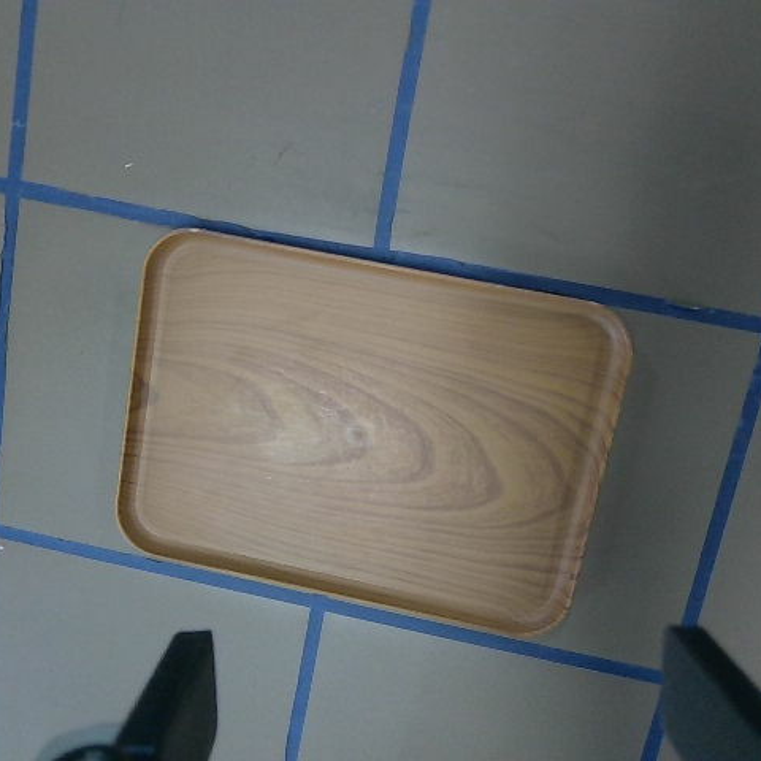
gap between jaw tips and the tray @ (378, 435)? 31.5 cm
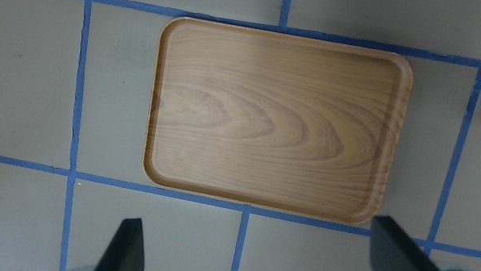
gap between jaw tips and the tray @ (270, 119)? 31.3 cm
